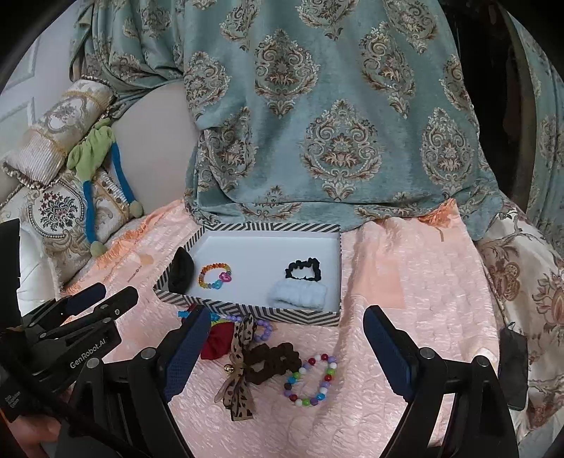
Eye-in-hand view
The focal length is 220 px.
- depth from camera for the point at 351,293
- 32.7 centimetres
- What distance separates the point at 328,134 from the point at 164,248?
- 52.0 centimetres
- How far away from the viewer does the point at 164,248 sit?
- 52.0 centimetres
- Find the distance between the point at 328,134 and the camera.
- 48.9 centimetres
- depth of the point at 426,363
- 6.1 centimetres
